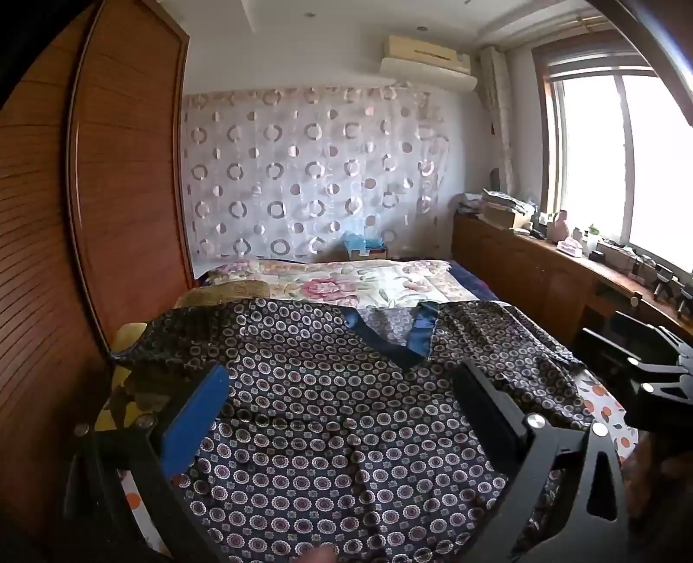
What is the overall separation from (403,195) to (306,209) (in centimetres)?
81.6

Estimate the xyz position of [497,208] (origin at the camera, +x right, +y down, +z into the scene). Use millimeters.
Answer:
(1147, -613, 1655)

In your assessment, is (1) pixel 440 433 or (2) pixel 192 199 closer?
(1) pixel 440 433

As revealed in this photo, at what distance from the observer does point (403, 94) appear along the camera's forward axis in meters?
1.756

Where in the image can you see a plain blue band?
(422, 323)

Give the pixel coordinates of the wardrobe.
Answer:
[121, 173]

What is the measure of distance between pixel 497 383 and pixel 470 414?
273 millimetres

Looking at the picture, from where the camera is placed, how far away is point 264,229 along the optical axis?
208.4 cm

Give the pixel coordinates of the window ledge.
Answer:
(581, 256)

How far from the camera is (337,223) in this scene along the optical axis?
214.9 cm

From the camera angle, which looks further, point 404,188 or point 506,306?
point 404,188

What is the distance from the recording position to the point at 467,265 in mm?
2129

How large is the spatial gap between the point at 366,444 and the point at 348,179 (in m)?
2.072

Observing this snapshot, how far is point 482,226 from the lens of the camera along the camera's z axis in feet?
6.108

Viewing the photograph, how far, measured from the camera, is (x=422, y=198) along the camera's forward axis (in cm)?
213.5

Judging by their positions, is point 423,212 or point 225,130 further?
point 423,212

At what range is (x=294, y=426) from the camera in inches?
9.69

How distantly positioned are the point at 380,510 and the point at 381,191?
2.191 meters

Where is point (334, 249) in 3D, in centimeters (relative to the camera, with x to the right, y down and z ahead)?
(-4.7, -35.3, 222.8)

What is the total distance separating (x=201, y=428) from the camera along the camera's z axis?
0.078m
